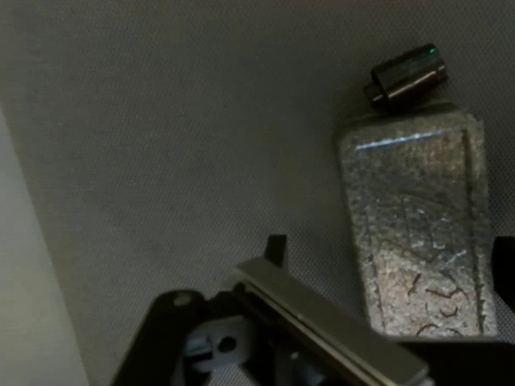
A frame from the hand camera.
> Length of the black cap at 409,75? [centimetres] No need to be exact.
3 cm
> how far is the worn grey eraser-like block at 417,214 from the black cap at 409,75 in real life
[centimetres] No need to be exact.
5 cm
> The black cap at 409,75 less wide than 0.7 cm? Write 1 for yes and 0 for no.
0
